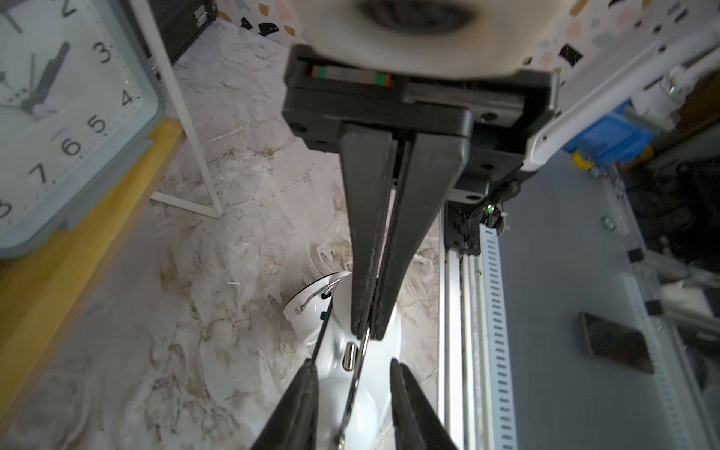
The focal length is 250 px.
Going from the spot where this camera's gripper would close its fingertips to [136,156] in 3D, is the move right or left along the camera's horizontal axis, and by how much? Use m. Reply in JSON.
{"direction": "left", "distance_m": 0.171}

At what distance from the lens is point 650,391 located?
463 millimetres

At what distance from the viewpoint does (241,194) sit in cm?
38.3

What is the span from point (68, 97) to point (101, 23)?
4.7 centimetres

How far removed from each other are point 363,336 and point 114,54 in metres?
0.231

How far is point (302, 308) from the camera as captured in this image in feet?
0.822

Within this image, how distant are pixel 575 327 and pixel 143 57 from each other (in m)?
0.689

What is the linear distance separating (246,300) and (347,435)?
266mm

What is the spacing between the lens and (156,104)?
0.202 metres

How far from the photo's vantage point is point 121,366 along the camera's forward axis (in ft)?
0.885

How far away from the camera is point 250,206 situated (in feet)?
1.246

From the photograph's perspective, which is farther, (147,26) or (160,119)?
(160,119)

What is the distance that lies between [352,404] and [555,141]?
39.7 cm

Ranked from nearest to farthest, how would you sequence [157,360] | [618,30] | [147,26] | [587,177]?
[147,26] < [157,360] < [618,30] < [587,177]

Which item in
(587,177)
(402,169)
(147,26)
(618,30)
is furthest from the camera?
(587,177)

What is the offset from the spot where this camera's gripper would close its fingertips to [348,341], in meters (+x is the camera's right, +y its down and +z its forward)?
(-0.004, 0.000, 0.032)

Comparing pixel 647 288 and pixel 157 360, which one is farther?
pixel 647 288

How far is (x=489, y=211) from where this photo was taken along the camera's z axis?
51.1cm

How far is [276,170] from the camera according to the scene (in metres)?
0.416

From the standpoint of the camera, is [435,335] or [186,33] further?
[186,33]

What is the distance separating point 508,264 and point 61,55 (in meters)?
0.585

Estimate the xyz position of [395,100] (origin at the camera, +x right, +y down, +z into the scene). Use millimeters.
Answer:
(14, -44, 89)

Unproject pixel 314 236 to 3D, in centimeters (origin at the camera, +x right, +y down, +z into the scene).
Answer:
(-6.4, 0.4, 39.1)

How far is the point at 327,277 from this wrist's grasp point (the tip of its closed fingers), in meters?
0.191

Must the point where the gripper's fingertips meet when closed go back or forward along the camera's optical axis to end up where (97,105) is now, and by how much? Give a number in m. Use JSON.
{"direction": "forward", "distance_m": 0.072}

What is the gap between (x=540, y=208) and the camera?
573 mm

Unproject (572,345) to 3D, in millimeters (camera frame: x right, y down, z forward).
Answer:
(388, 187, 451)
